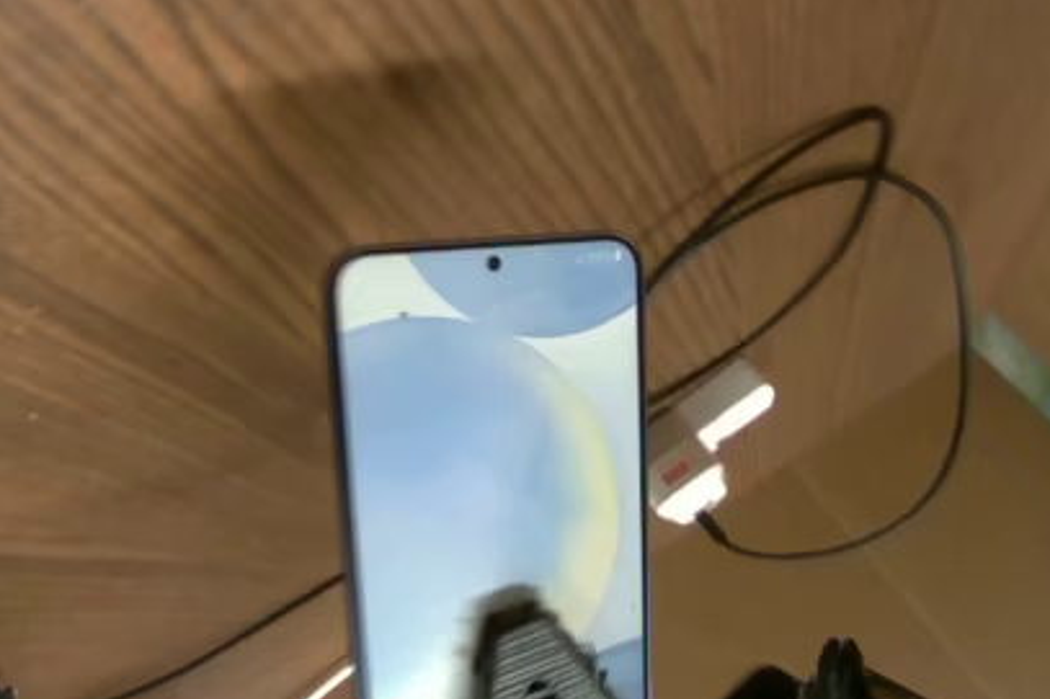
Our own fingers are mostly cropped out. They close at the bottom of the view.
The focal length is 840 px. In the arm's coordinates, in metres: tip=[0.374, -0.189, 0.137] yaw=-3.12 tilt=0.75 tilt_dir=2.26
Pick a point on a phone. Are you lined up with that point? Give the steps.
Phone: at (488, 336)
Spot straight below the gripper: (36, 14)
Error right in the image ~ 0.057 m
Error up in the image ~ -0.048 m
Image right, in the arm's axes = (cos(yaw), sin(yaw)) = (cos(-3.12), sin(-3.12)) = (-1.000, -0.022)
Image up, in the arm's axes = (-sin(yaw), cos(yaw)) = (0.022, -1.000)
Move = error right * image right + error up * image up = 0.057 * (-1.000, -0.022) + (-0.048) * (0.022, -1.000) = (-0.058, 0.047) m
New position = tip + move = (0.374, -0.189) + (-0.058, 0.047) = (0.316, -0.142) m
Distance to move = sqrt((-0.058)**2 + 0.047**2) = 0.075 m
Lined up (within 0.02 m)? 0.075 >= 0.02, so no
